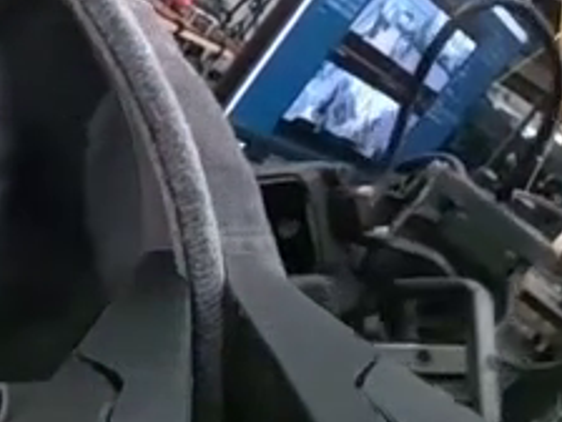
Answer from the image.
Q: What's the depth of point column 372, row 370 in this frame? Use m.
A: The camera is 0.076 metres from point column 372, row 370.
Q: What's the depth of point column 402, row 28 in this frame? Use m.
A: The camera is 1.291 metres from point column 402, row 28.
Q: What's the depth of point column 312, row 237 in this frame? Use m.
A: The camera is 0.367 metres from point column 312, row 237.
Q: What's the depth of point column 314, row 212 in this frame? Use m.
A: The camera is 0.369 metres from point column 314, row 212.
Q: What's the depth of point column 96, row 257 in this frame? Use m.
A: The camera is 0.138 metres from point column 96, row 257.
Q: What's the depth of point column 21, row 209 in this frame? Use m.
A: The camera is 0.137 metres from point column 21, row 209.
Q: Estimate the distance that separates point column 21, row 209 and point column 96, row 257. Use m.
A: approx 0.016 metres
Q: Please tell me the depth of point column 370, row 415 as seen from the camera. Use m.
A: Maybe 0.068 metres.
